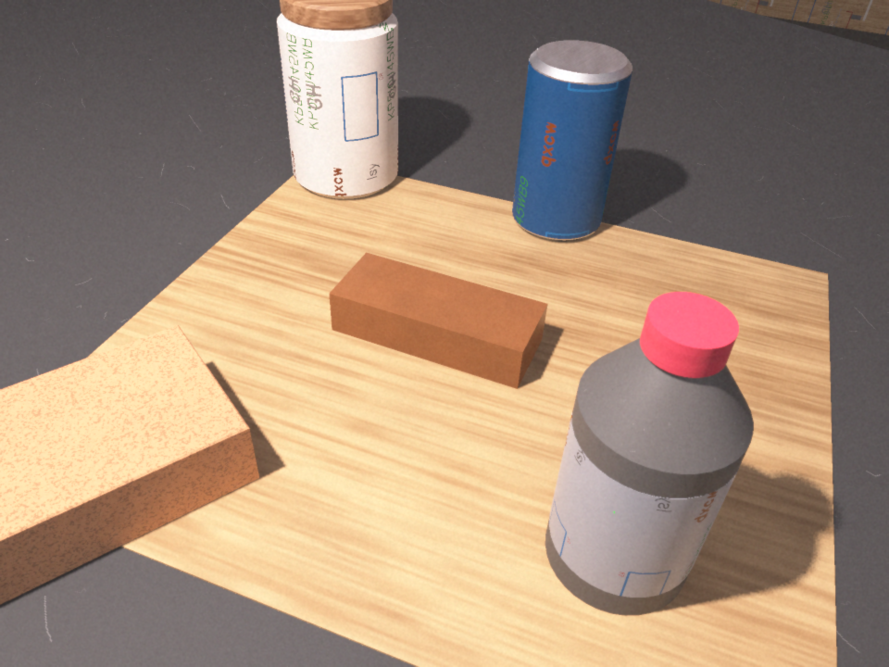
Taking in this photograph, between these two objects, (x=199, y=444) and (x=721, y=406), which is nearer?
(x=721, y=406)

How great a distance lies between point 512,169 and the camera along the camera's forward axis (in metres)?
0.610

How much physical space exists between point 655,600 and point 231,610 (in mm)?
178

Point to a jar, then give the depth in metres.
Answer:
(341, 94), 0.501 metres

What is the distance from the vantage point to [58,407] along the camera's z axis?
1.115 feet

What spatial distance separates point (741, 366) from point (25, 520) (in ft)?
1.229

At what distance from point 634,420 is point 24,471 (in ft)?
0.826

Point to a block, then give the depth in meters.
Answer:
[439,318], 0.414 meters

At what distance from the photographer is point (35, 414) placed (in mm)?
336

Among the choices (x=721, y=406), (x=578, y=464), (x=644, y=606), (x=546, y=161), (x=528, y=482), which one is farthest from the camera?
(x=546, y=161)

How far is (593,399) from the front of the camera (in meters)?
0.268

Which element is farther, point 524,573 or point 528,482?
point 528,482

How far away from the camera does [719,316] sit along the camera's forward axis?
0.249 meters

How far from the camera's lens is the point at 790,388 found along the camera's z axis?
422 millimetres

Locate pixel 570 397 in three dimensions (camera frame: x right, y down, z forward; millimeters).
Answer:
(70, 36, 410)

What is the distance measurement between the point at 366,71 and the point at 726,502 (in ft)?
1.148

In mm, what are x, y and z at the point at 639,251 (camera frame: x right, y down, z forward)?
(138, -58, 522)

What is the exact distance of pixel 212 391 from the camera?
1.152ft

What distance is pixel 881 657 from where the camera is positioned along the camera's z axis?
305mm
